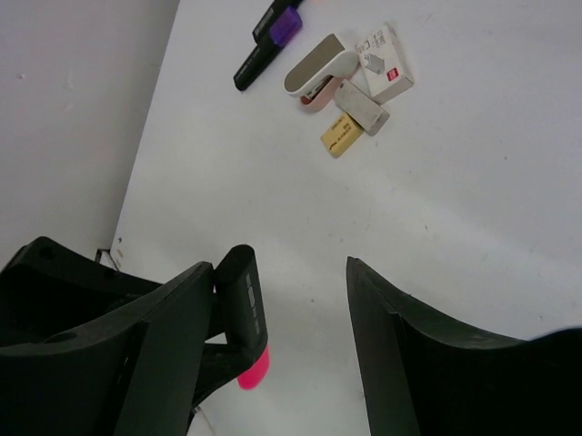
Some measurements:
Prompt: For a 0.066 m opening, is the small yellow eraser @ column 344, row 131 narrow enough?
Response: yep

Prompt: Tell me how far into the scene the white eraser @ column 350, row 99 sits, measured from the camera.
Response: 0.299 m

Prompt: Would you mind estimating how wide the white eraser @ column 350, row 99 is?
Response: 0.020 m

Prompt: Estimate, in the real 3D scene, the distance from the purple-capped marker @ column 287, row 24 to the small yellow eraser @ column 344, row 131.
Response: 0.141 m

